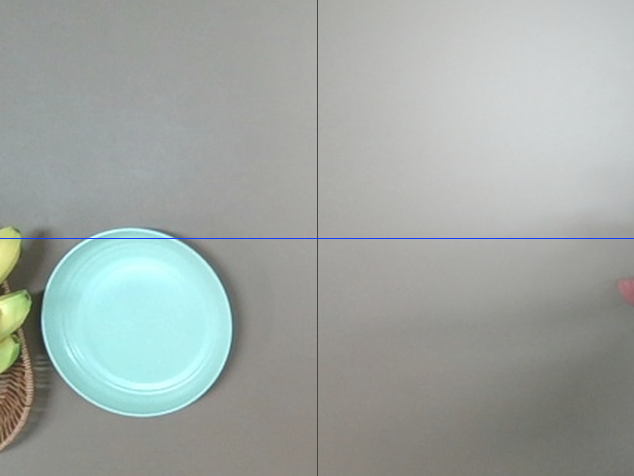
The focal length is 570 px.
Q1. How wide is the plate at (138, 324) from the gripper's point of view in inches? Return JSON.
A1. {"answer_in": 7.8}

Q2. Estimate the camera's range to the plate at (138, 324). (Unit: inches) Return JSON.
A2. {"answer_in": 23.8}

